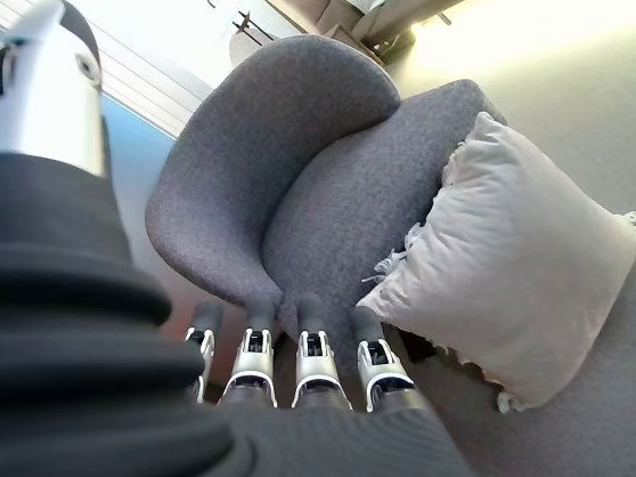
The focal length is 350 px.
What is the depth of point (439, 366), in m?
0.873
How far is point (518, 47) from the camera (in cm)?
127.8
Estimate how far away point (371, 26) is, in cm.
195.8
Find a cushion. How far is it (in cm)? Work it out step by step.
Position in the image: (518, 275)
Opposite edges: (453, 352), (570, 180)
Span in pixels = √((570 − 453)² + (352 − 180)²) = 208 px
Actual span ≈ 35.2 cm
Depth = focal length × actual span ÷ span in pixels = 350 × 35.2 ÷ 208 = 59.2 cm
